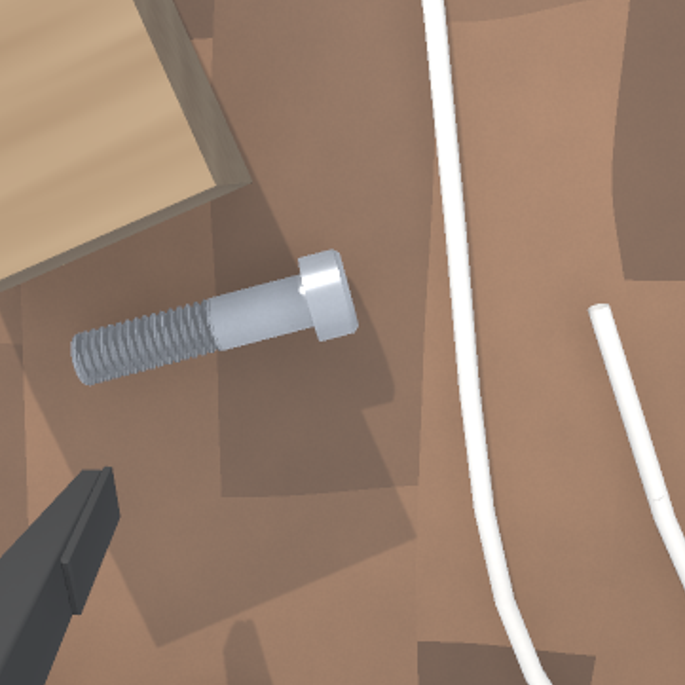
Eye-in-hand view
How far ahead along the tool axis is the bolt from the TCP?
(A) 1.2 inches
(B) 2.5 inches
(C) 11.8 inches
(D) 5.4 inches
A
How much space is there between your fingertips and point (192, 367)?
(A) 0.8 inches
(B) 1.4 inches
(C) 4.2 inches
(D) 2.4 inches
D
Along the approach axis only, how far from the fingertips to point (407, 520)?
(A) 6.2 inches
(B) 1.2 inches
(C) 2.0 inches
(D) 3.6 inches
B
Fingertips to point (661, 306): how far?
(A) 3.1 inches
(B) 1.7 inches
A
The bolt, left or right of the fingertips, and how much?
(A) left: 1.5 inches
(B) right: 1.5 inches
A
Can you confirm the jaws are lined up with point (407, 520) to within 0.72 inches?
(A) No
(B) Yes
A
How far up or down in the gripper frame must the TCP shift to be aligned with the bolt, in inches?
up: 0.7 inches
